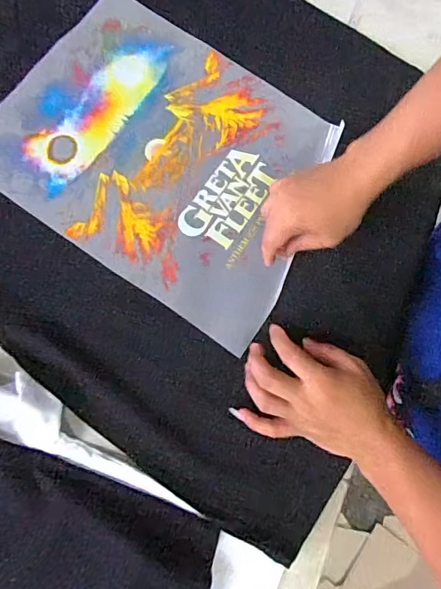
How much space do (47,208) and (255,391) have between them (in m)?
0.320

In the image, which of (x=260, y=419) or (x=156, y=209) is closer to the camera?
(x=260, y=419)

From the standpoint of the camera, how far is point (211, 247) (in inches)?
20.81

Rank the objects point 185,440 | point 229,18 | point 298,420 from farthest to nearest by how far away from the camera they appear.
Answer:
point 229,18, point 185,440, point 298,420

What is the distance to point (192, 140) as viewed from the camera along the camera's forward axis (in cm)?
54.5

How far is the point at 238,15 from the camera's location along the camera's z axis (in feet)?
1.851

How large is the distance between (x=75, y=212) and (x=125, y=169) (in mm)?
77

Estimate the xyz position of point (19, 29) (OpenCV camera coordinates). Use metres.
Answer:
(-0.271, -0.357, 0.603)

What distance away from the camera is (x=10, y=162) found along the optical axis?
1.835ft

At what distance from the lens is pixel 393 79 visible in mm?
521

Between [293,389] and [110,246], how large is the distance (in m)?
0.262

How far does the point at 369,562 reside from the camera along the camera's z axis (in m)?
1.204

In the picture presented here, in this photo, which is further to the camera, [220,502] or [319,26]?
[319,26]

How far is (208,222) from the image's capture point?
0.531 meters

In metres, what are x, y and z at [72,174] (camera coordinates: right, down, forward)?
(-0.177, -0.146, 0.556)

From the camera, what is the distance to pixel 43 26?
602 mm

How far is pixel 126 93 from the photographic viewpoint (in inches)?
22.03

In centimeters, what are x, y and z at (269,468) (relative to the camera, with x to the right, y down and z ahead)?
(5.2, 17.4, 49.1)

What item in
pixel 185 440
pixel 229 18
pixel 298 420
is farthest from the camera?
pixel 229 18

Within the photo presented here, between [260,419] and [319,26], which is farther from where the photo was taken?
[319,26]

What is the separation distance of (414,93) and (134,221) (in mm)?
334

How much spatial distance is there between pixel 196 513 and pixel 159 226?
0.301m

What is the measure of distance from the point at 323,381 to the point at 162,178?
29.5cm
